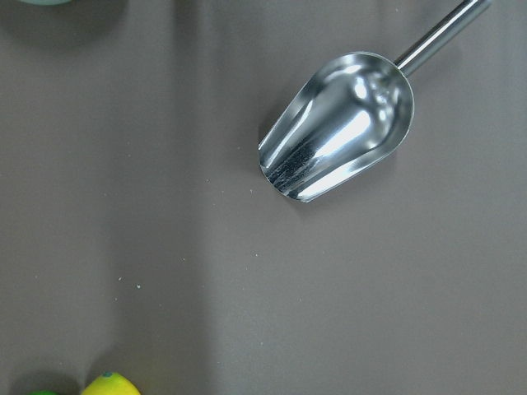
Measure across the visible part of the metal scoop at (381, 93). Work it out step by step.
Actual size ≈ 8.4 cm
Edges: (343, 55), (411, 122)
Size in pixels = sqrt((411 - 343)^2 + (122 - 55)^2) = 95 px
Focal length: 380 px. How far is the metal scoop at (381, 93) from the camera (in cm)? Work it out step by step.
Distance from the camera = focal length * actual size / size in pixels = 380 * 8.4 / 95 = 33.6 cm
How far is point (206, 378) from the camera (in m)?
0.373
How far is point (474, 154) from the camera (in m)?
0.375
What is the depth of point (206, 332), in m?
0.372
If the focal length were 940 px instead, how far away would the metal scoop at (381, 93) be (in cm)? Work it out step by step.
Distance from the camera = focal length * actual size / size in pixels = 940 * 8.4 / 95 = 83.1 cm
